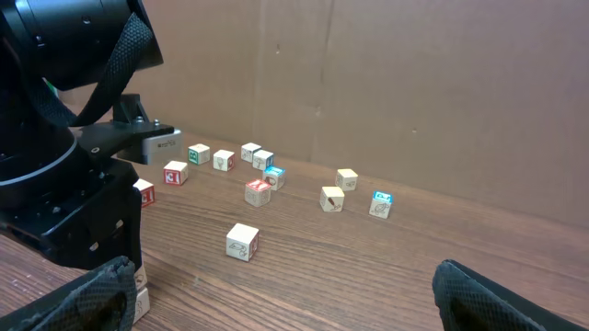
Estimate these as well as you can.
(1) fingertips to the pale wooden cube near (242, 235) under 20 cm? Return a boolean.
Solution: False
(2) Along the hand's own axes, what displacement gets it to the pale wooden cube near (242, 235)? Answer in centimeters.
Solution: 6.1 cm to the left; 15.6 cm down; 21.8 cm forward
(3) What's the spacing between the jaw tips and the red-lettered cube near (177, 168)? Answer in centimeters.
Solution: 44.3 cm
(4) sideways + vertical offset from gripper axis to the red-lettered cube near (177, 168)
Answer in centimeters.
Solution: 19.3 cm to the left; 14.0 cm down
